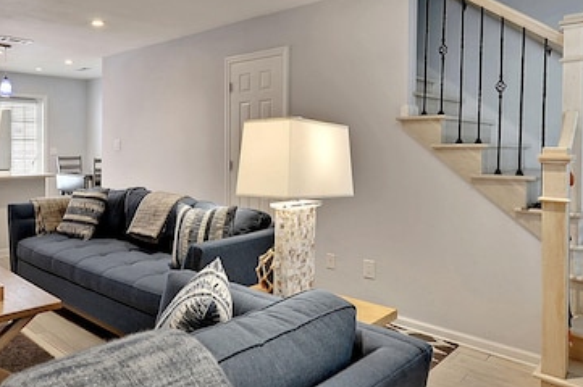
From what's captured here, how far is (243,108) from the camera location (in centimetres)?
431

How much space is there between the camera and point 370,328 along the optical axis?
1.50 metres

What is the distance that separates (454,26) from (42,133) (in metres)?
6.61

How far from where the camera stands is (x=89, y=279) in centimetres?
287

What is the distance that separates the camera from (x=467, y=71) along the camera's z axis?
14.2 ft

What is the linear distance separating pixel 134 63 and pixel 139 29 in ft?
3.07

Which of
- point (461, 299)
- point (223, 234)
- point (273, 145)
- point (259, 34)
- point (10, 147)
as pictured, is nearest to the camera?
point (273, 145)

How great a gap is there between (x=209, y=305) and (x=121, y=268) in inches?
72.7

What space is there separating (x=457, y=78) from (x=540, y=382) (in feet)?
8.05

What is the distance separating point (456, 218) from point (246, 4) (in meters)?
2.27

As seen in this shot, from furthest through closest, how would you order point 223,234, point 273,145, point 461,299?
point 461,299, point 223,234, point 273,145

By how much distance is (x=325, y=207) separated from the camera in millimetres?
3871

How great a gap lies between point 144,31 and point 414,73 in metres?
2.64

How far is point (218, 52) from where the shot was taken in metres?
4.46

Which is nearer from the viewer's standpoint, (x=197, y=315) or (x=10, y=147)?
(x=197, y=315)

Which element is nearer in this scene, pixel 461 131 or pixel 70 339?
pixel 70 339

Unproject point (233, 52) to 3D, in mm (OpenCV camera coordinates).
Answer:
(-565, -1353, 4349)

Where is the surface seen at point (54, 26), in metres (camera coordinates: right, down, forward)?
(-2.34, -1.65, 4.16)

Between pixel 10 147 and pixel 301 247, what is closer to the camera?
pixel 301 247

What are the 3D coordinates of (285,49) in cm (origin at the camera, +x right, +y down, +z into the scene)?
(-7, -125, 398)

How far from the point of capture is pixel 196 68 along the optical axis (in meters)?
4.65

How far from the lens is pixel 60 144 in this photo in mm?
7809

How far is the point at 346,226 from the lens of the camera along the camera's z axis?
12.6 ft
